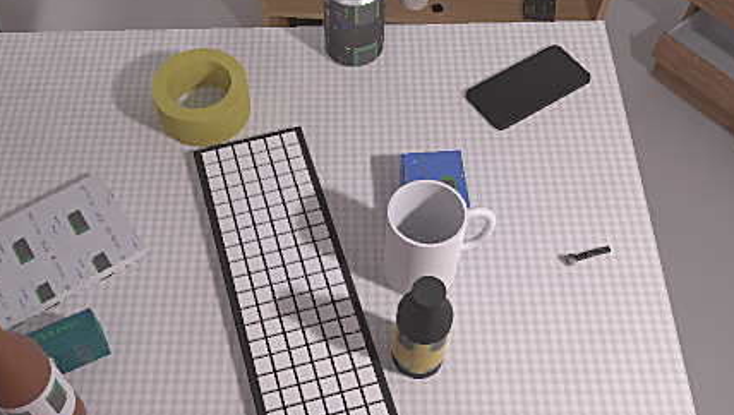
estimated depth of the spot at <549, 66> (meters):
1.05
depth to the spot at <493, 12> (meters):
2.12
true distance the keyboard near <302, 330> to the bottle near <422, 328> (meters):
0.15
